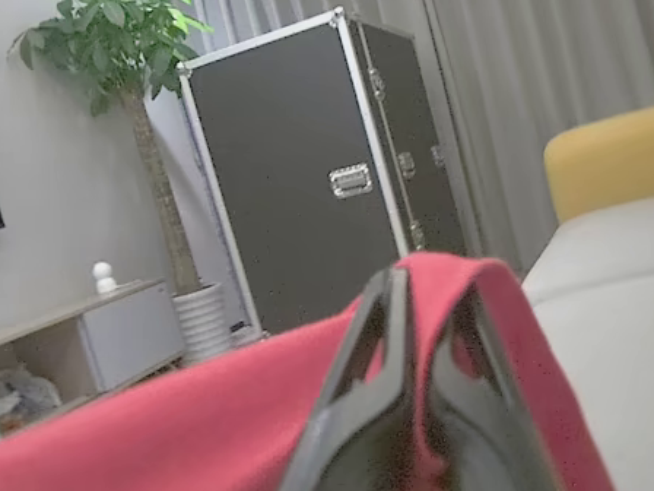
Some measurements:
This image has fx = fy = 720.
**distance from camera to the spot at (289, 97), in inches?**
107.7

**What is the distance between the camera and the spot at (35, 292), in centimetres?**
306.2

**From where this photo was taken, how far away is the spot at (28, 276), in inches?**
120.3

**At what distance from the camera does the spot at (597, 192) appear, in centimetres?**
263.3

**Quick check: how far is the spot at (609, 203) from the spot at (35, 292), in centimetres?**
230.3

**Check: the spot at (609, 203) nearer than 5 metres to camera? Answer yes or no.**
yes

